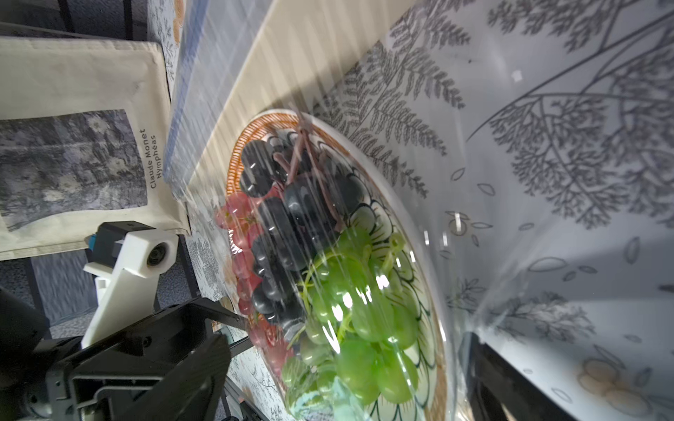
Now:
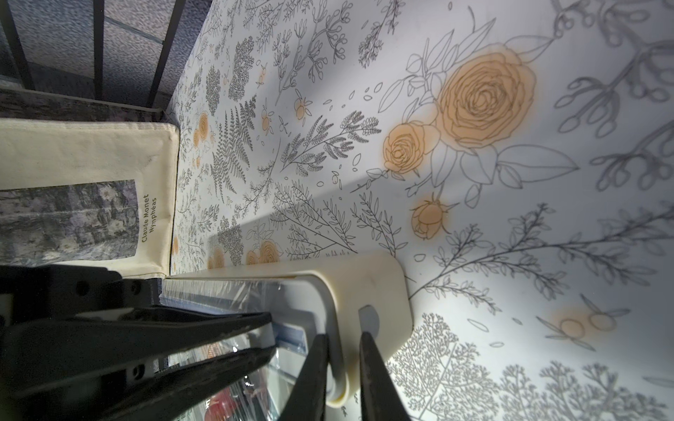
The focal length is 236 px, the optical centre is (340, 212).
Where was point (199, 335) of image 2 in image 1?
moved
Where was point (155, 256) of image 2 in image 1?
[171, 209]
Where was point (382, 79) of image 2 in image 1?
out of view
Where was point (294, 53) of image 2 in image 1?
out of view
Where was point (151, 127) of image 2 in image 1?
[129, 46]
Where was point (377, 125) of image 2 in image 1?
out of view
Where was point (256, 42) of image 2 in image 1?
out of view
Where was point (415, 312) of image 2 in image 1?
out of view
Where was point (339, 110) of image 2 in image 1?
out of view
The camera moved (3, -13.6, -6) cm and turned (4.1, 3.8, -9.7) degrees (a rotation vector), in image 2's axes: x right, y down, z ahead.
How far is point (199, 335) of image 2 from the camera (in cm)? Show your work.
Same point in image 1: it moved, so can't triangulate
Depth by eye ~ 9.5 cm
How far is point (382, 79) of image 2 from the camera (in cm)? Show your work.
Same point in image 1: out of view, so can't triangulate
Depth by eye ~ 14.2 cm
